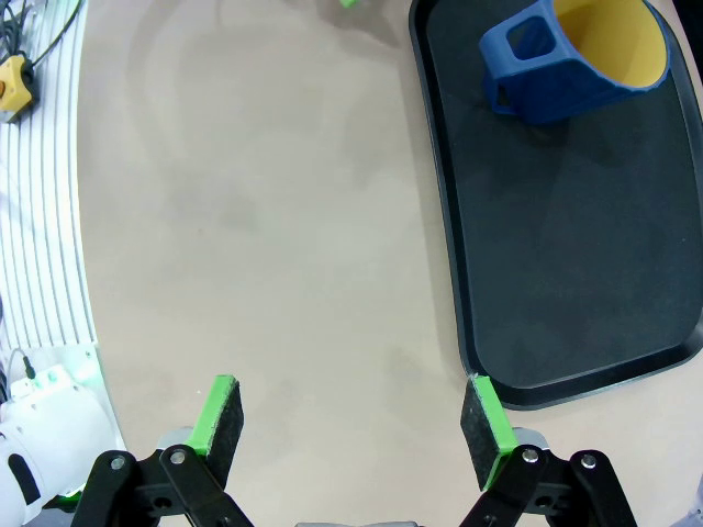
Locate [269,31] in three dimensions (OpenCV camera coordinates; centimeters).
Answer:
(-6.6, -19.0, 26.8)

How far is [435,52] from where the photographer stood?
0.260 meters

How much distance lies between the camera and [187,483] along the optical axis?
74 mm

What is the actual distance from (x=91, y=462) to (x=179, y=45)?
1.595 ft

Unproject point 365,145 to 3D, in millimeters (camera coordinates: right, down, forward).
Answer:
(9, -91, 273)

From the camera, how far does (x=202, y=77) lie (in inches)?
10.77

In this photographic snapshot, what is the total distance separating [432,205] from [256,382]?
187mm

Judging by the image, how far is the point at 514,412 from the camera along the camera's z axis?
0.939 feet

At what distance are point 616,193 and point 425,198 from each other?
0.159 m

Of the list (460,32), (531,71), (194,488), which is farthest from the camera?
(460,32)

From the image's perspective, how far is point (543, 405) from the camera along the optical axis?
27.2 centimetres

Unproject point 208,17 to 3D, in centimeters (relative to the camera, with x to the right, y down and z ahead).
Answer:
(-12.2, -21.5, 26.8)

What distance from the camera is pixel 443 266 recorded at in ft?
0.914

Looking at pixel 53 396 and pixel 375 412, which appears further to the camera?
pixel 53 396

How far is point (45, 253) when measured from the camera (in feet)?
1.432

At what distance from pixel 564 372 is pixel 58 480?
547 mm

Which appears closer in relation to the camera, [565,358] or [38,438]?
[565,358]

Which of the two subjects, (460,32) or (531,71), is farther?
(460,32)

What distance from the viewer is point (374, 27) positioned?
0.264 m

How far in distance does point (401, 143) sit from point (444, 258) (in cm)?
8.8

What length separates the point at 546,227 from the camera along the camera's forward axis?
26.9 centimetres

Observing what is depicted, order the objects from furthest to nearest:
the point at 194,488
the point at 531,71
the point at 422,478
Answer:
1. the point at 422,478
2. the point at 531,71
3. the point at 194,488

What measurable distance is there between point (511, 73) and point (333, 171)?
0.478 ft
